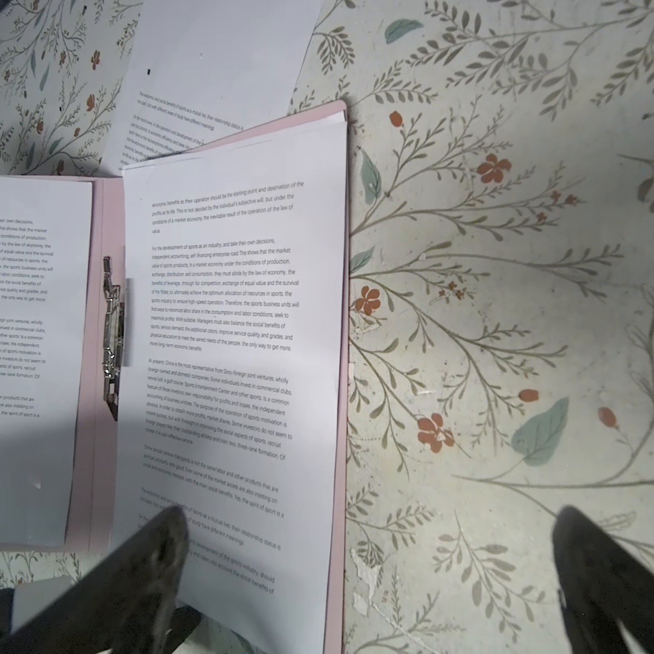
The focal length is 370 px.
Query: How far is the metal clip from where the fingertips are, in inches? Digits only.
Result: 11.9
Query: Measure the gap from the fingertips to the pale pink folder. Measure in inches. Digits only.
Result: 13.0
